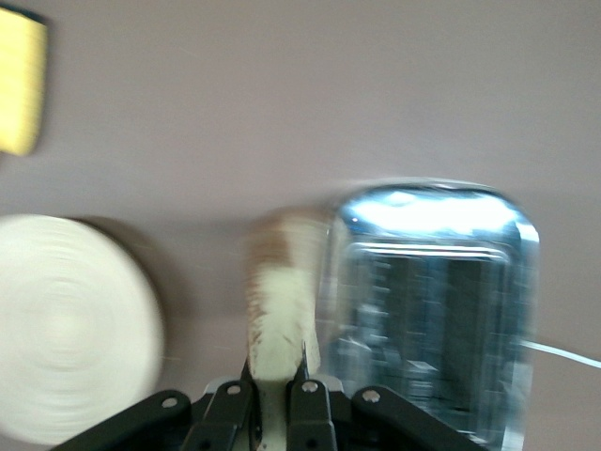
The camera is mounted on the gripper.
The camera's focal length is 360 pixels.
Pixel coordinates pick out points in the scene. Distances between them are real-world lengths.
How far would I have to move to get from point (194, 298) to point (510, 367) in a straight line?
Around 369 millimeters.

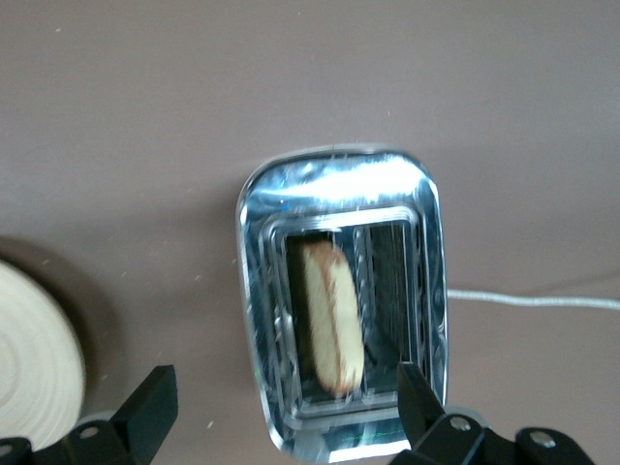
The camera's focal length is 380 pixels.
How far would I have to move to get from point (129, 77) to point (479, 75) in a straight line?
Around 400 millimeters.

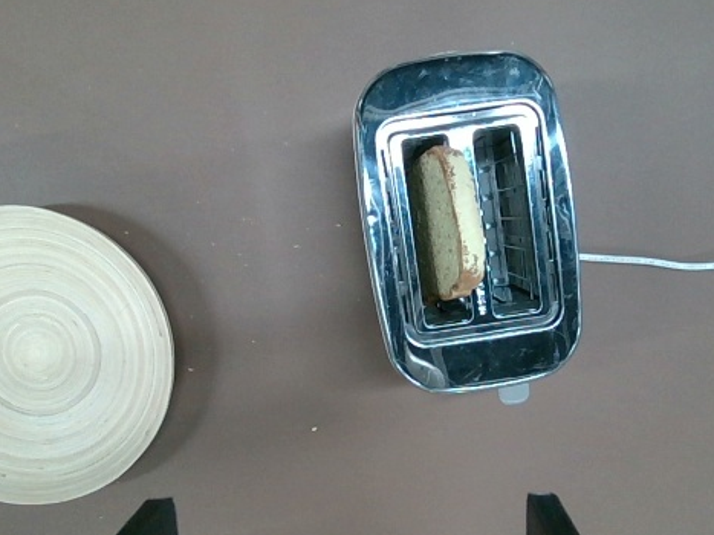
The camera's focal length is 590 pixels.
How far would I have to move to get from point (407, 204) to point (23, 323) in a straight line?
Around 431 millimeters.

